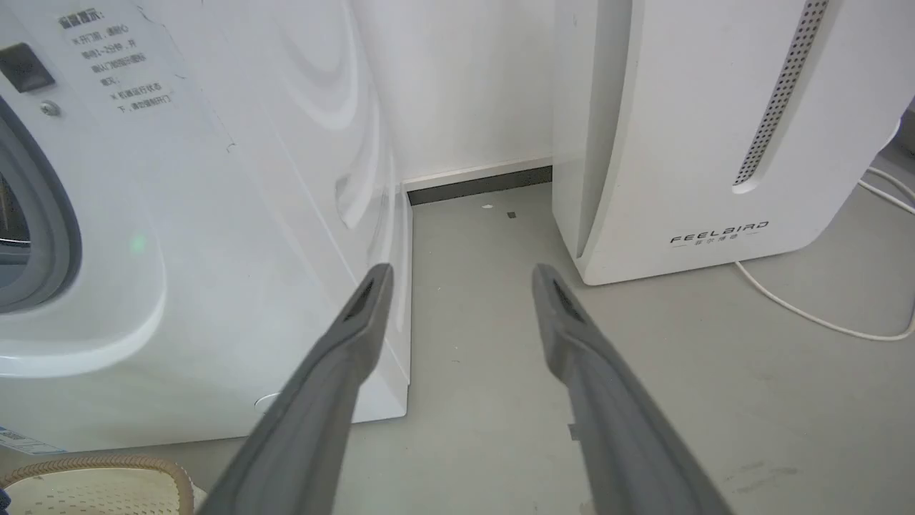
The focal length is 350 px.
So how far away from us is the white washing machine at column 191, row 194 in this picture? 21.3cm.
